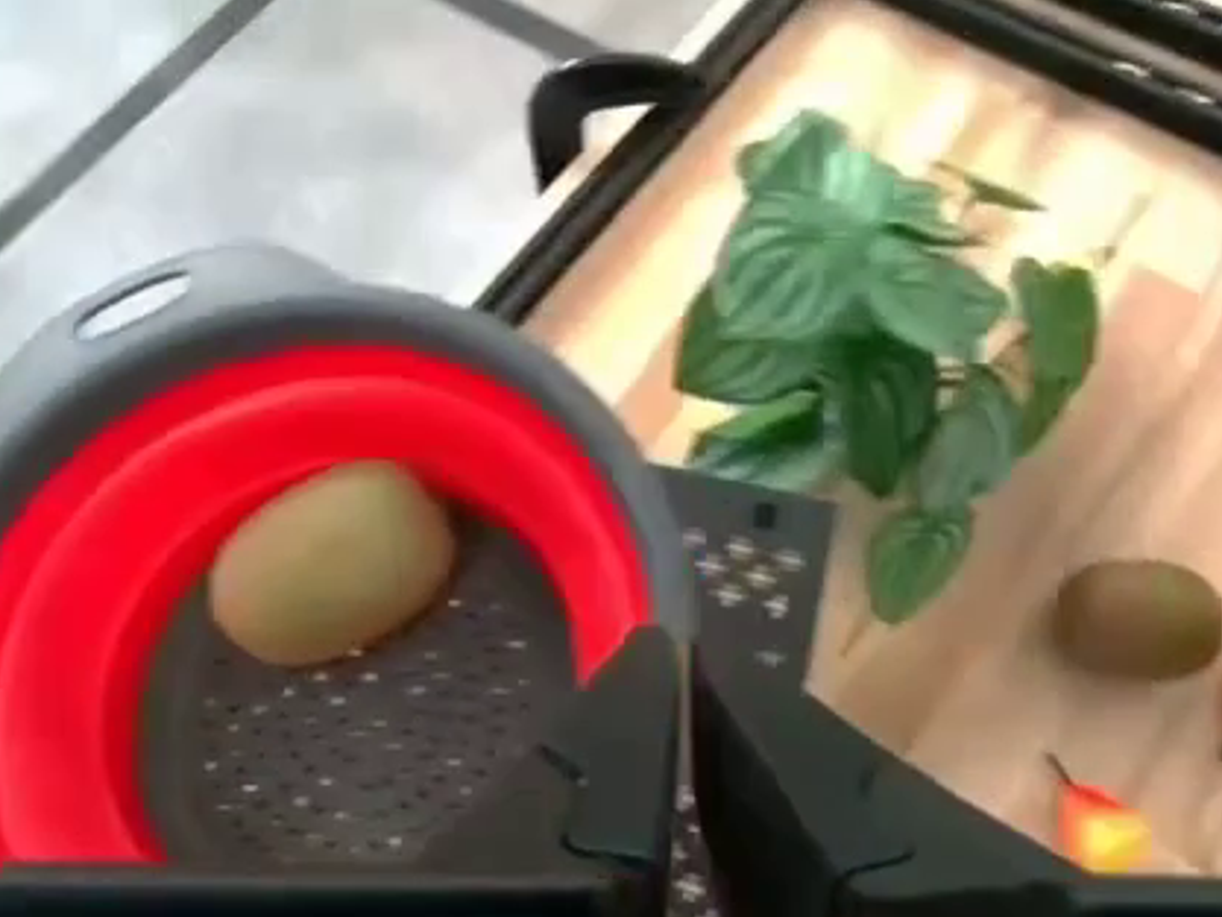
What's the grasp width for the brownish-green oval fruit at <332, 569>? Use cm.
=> Approx. 4.9 centimeters
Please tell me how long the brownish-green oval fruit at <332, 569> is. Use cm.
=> Approx. 7.0 centimeters
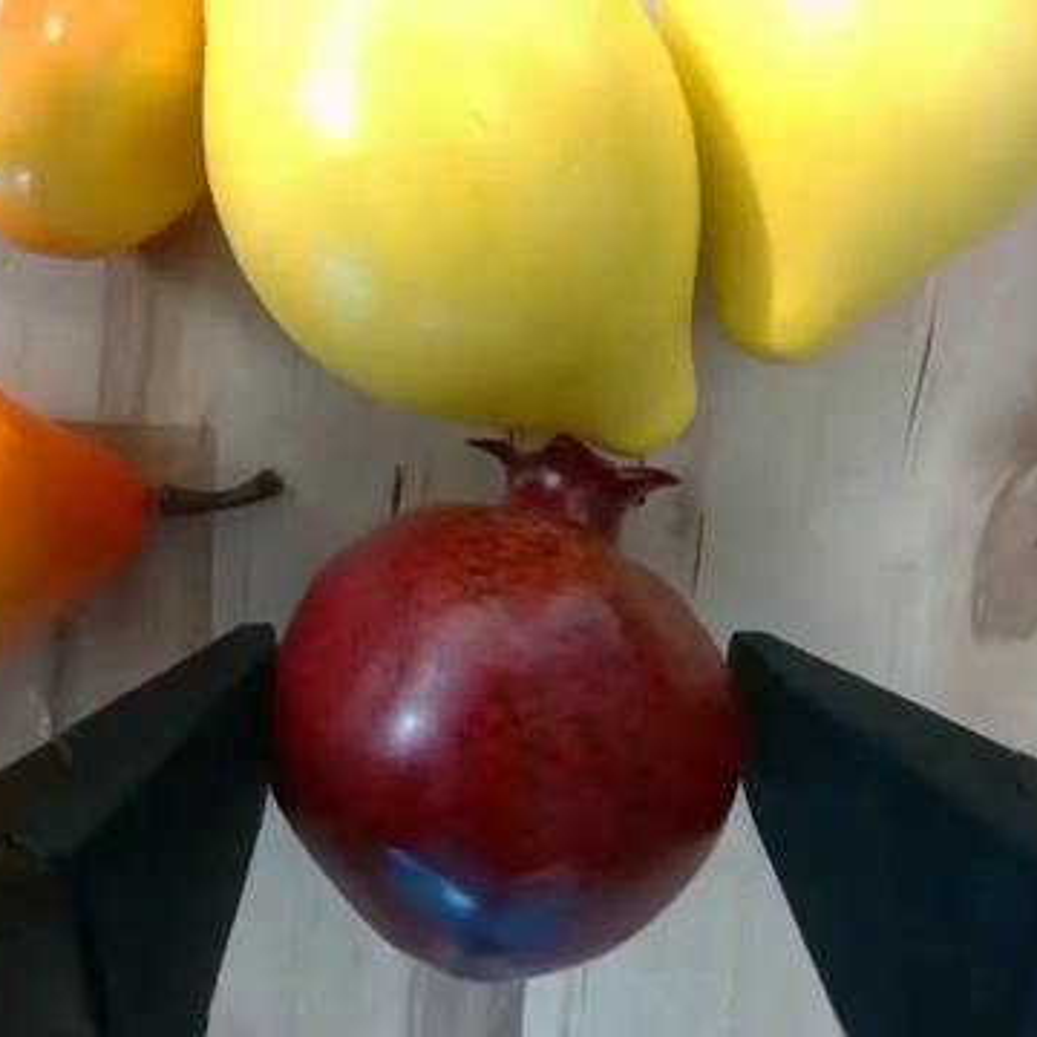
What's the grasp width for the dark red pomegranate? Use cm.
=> Approx. 4.4 centimeters
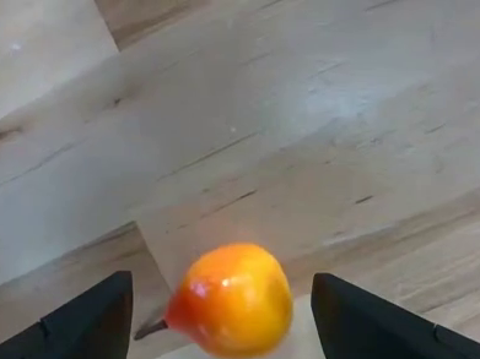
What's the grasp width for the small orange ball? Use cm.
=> Approx. 3.2 centimeters
